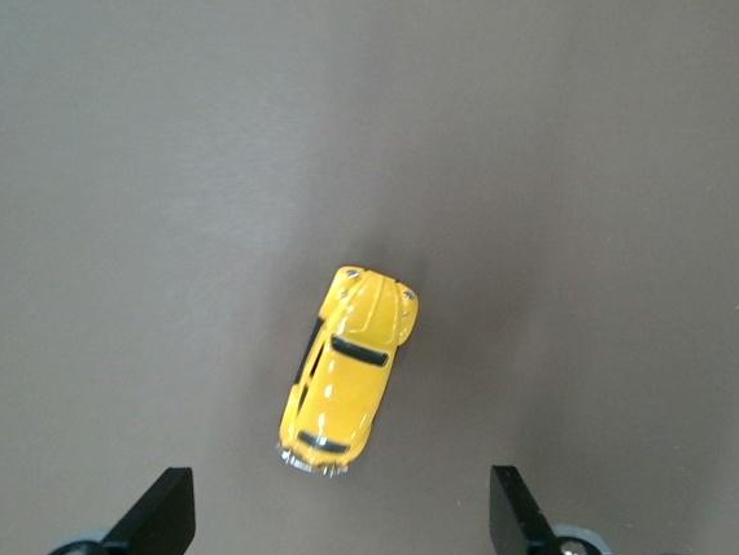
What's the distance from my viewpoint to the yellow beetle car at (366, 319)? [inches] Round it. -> Estimated at 10 in.
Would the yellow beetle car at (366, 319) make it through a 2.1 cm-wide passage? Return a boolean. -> False
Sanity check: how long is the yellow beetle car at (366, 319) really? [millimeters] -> Approximately 111 mm.
